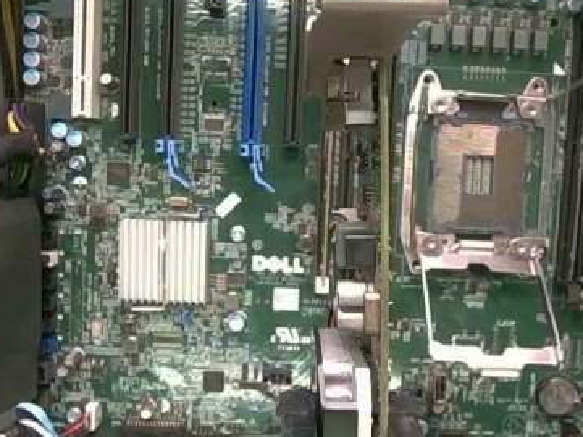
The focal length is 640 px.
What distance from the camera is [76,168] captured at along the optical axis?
1.056ft

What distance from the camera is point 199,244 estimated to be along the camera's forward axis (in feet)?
1.05

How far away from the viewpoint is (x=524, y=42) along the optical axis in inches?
12.34

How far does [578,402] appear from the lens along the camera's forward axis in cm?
32.9

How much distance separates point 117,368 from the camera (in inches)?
13.09

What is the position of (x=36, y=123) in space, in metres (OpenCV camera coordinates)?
(-0.125, -0.047, 0.314)

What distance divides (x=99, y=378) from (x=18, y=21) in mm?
183

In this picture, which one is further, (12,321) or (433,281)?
(433,281)

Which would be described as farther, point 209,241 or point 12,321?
point 209,241

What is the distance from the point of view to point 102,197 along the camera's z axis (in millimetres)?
325

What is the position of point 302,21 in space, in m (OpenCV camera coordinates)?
(0.006, -0.098, 0.315)

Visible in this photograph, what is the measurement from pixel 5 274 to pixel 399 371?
0.20 meters

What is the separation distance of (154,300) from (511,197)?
0.19 metres

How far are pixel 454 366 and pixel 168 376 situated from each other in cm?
15.0

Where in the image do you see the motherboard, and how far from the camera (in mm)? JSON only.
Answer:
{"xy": [201, 353], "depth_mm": 332}

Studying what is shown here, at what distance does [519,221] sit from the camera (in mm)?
323

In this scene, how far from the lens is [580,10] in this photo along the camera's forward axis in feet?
1.02
